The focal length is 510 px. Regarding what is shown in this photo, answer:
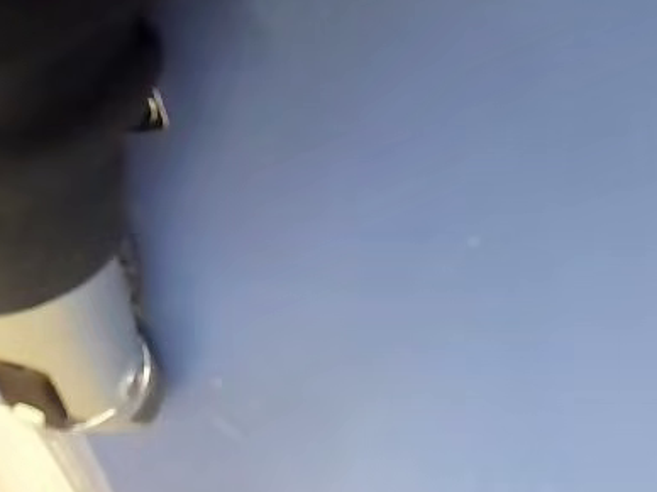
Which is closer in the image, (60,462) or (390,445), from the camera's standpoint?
(390,445)

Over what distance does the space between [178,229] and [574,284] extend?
0.232ft

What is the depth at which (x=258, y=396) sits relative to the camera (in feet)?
0.440

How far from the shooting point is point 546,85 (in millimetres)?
75

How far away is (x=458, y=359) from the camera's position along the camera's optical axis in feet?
0.317

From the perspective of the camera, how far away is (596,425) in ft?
0.393

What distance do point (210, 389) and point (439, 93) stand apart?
9.8 centimetres

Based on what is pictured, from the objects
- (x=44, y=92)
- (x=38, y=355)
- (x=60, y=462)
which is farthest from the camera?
(x=60, y=462)

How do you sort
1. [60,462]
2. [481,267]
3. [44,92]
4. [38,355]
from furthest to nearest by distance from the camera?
1. [60,462]
2. [38,355]
3. [481,267]
4. [44,92]

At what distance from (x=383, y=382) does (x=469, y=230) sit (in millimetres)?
40

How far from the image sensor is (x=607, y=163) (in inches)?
3.04

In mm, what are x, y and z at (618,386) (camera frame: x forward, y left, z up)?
(113, -55, -27)

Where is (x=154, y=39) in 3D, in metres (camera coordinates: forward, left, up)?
(0.077, 0.027, 0.033)

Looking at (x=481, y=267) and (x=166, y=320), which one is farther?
(x=166, y=320)

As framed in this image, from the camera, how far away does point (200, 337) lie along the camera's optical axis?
0.406ft

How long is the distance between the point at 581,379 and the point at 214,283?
7.1 cm

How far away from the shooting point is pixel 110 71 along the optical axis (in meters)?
0.069

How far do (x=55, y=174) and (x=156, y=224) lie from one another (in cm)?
3.3

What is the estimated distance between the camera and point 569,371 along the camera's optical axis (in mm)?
97

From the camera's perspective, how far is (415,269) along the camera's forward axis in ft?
0.289

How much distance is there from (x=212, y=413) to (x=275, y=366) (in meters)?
0.040

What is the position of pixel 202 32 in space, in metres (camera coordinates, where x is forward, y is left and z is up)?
(0.082, 0.021, 0.036)

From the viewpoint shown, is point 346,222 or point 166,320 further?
point 166,320
